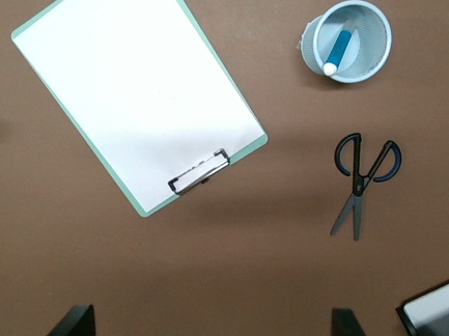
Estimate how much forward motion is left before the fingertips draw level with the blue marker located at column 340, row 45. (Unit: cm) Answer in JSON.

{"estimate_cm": 33.4}

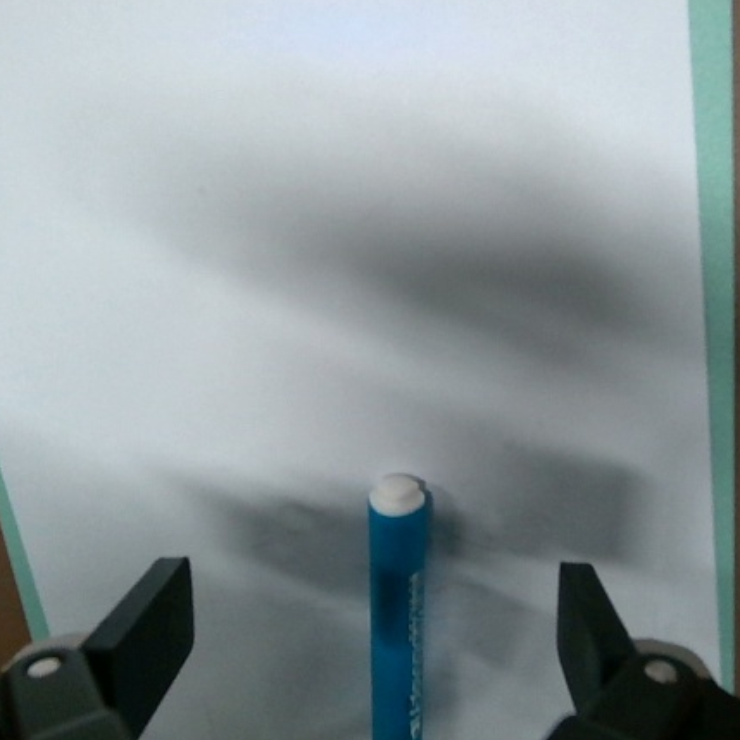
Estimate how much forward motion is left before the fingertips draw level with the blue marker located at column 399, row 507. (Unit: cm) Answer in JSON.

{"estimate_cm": 1.6}

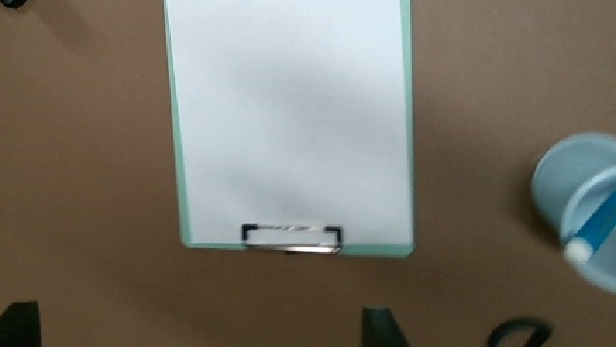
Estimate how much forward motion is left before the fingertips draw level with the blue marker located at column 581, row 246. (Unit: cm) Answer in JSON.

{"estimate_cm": 18.3}

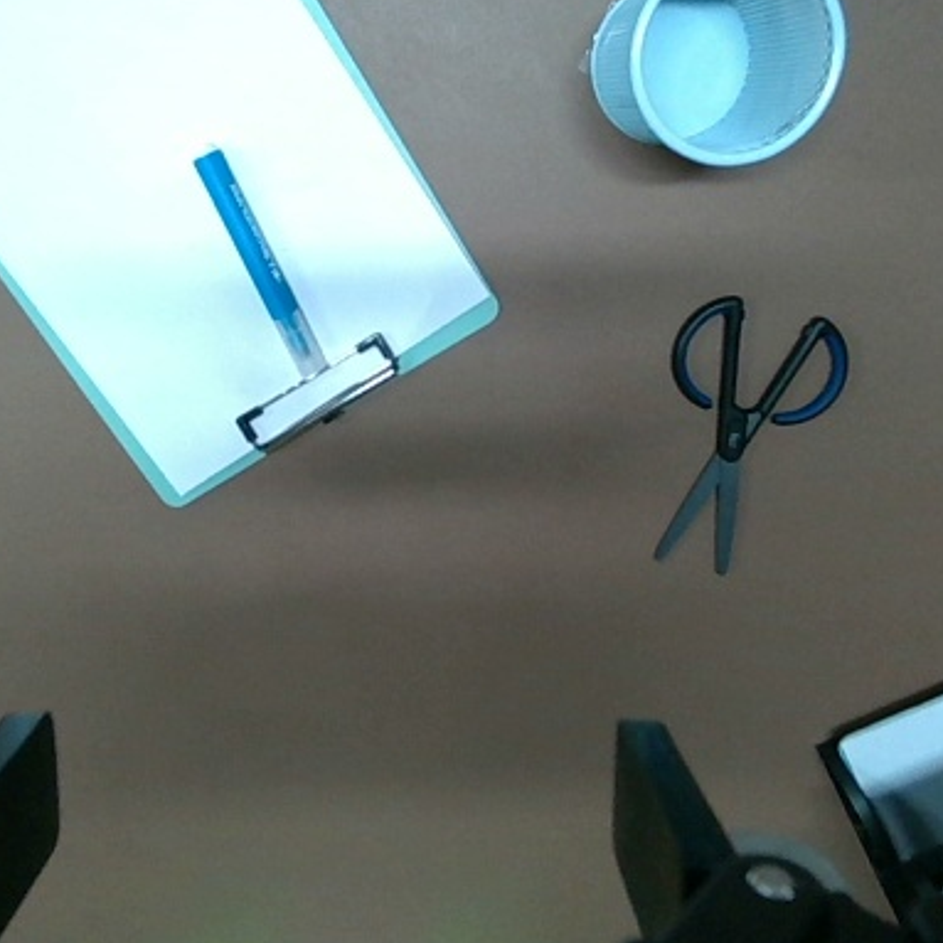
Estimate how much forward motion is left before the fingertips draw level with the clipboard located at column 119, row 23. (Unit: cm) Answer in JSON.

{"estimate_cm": 34.4}

